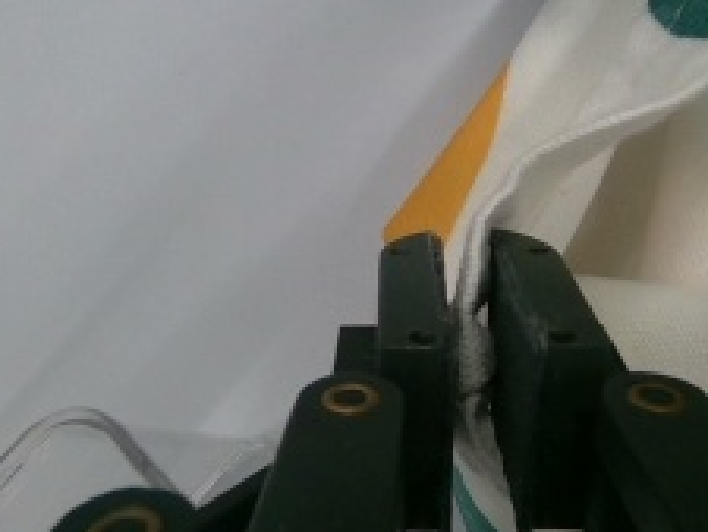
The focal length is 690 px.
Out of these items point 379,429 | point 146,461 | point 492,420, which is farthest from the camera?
point 146,461

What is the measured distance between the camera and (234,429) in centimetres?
17.8

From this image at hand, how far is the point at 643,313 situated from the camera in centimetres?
10.5

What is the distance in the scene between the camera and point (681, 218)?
11.6cm

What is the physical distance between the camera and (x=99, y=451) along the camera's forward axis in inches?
7.25

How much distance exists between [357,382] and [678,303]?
0.056 m

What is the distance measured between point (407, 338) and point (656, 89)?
2.56 inches

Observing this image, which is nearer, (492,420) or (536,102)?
(492,420)

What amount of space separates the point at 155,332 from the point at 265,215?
4.4 cm

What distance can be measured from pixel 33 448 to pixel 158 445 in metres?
0.036

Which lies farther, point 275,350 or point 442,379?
point 275,350

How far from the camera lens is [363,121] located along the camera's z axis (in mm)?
194

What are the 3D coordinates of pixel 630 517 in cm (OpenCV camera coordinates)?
(2.8, 2.6, 6.8)

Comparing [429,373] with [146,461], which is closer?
[429,373]

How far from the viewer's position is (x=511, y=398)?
0.282ft

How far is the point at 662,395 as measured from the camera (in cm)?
7.1

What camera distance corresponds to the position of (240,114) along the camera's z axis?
20.3 centimetres

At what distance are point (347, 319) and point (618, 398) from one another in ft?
0.371

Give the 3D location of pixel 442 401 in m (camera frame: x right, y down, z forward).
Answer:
(0.010, 0.016, 0.079)

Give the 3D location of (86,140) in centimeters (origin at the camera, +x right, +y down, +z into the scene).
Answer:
(-8.1, -3.8, 21.2)

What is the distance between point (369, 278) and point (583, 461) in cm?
10.9

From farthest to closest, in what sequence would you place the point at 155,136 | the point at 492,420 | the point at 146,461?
1. the point at 155,136
2. the point at 146,461
3. the point at 492,420

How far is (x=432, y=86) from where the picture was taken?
19.2cm
